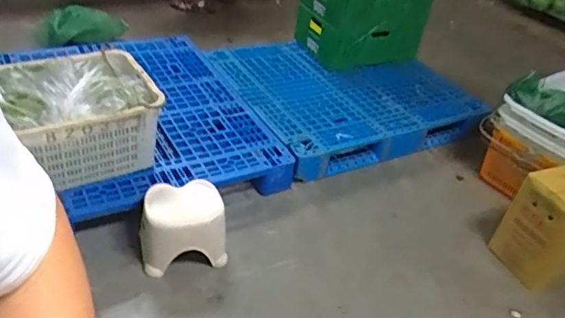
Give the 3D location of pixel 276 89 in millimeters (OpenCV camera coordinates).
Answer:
(-30, -353, 2615)

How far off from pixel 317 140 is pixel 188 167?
1.889 ft

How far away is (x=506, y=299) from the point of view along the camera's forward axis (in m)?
1.76

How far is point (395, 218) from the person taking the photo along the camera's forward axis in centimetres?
211.1

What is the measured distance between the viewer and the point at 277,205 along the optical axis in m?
2.13

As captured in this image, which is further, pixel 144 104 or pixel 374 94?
pixel 374 94

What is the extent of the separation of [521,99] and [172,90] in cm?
156.1

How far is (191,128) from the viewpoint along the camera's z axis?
7.405ft

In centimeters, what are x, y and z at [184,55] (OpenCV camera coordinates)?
(-51.7, -54.6, 272.9)

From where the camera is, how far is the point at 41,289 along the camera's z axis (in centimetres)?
37.6

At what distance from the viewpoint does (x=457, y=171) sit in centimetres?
230.4

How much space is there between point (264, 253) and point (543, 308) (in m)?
0.97

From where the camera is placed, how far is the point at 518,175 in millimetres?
2052

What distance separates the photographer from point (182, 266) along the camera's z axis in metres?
1.82

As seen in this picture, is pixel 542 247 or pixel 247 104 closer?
pixel 542 247

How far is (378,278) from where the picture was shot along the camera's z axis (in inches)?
71.65

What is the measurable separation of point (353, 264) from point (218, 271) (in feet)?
1.63

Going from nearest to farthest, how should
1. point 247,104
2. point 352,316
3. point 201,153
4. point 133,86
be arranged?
point 352,316, point 133,86, point 201,153, point 247,104

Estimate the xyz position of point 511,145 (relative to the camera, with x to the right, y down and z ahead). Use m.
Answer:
(0.901, -0.053, 2.031)

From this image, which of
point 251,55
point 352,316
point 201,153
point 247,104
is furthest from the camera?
point 251,55

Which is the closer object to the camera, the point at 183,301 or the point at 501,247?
the point at 183,301

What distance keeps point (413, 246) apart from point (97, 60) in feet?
4.61

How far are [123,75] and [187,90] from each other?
0.57m
